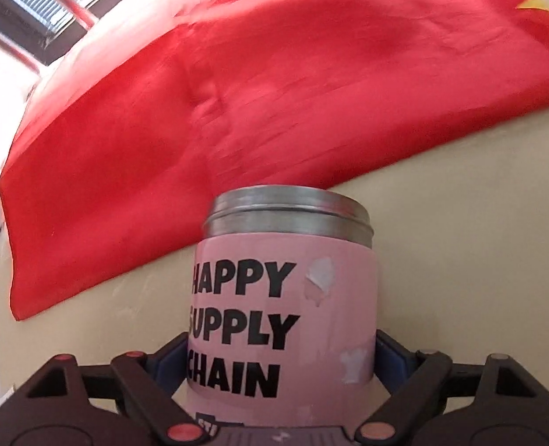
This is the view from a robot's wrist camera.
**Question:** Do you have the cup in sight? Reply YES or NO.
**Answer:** YES.

